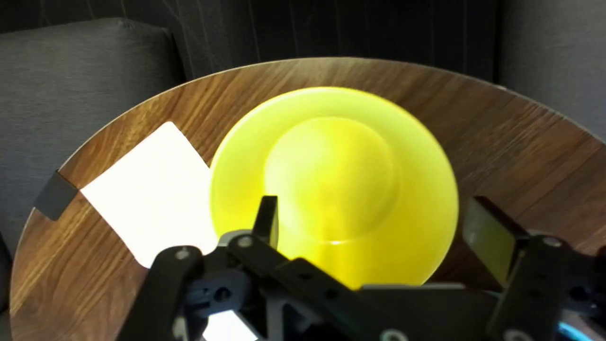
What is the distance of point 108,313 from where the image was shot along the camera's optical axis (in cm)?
38.8

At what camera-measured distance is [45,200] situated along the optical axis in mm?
346

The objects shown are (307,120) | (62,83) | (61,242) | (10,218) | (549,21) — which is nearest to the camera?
(307,120)

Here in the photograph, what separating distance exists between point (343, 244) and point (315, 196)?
0.166 ft

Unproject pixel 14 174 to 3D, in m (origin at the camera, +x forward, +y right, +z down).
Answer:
(1.095, -0.915, 0.010)

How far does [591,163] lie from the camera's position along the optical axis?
0.277 m

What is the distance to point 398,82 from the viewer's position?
0.273 metres

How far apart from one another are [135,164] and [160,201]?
42mm

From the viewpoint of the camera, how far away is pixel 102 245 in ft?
1.174

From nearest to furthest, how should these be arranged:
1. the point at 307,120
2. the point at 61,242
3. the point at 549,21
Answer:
the point at 307,120 < the point at 61,242 < the point at 549,21

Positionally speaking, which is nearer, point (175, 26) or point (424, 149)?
point (424, 149)

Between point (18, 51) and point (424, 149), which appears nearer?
point (424, 149)

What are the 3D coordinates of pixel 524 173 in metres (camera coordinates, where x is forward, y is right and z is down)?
(0.285, 0.180, 0.001)

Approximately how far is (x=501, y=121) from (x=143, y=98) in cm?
102.8

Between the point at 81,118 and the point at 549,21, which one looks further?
the point at 81,118

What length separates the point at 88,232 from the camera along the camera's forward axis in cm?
35.4

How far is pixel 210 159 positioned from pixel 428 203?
18.8cm

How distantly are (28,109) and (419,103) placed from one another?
46.31 inches

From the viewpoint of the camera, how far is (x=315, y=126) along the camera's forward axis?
0.930ft

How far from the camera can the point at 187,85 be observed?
0.293 metres

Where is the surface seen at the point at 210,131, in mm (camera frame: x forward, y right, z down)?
(303, -82, -35)

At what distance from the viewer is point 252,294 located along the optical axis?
0.116 m

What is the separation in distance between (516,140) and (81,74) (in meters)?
1.099
